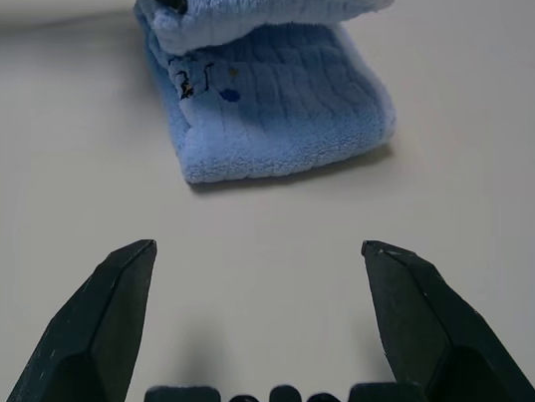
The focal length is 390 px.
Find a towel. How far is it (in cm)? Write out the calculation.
Location: (269, 93)
Edges: (158, 82), (377, 79)
Apparent size = √((377 − 158)² + (82 − 79)²) = 219 px
Physical size ≈ 13.3 cm
Depth = focal length × physical size / apparent size = 390 × 13.3 / 219 = 23.7 cm
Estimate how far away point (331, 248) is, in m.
0.189
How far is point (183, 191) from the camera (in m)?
0.208
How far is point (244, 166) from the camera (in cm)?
20.6
